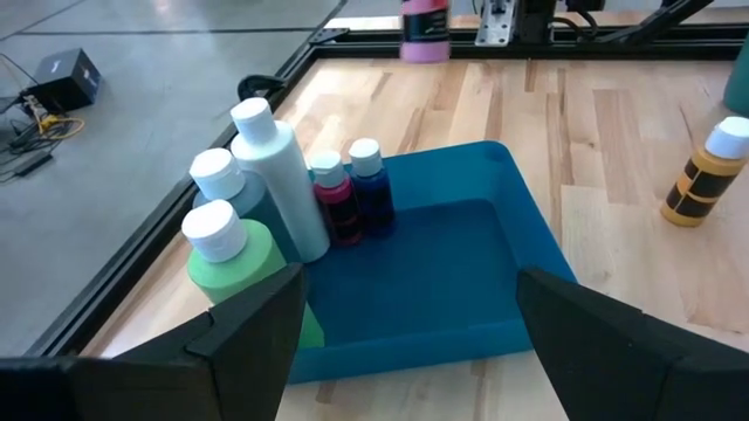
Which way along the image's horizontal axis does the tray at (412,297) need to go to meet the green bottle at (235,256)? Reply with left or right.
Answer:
left
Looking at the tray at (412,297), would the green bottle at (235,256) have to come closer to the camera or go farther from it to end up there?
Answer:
farther
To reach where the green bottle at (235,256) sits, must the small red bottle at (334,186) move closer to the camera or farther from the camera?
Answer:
closer
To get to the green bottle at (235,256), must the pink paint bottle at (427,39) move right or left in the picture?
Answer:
left
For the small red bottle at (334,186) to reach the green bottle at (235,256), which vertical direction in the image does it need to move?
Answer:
down
